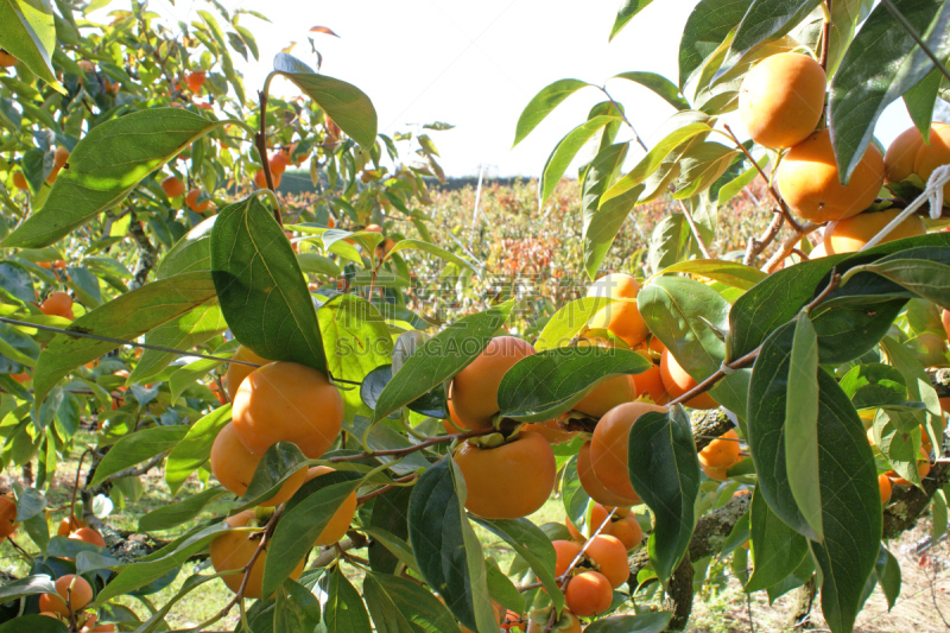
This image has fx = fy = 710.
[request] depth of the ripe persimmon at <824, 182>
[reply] approximately 52.0 cm
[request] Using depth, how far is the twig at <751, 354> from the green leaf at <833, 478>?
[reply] approximately 7.7 cm
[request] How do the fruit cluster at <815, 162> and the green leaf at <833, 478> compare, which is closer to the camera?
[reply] the green leaf
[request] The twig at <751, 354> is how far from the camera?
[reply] approximately 39.2 cm
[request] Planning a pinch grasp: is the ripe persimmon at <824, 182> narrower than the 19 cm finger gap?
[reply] yes
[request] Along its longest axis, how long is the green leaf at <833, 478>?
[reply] approximately 14.5 cm
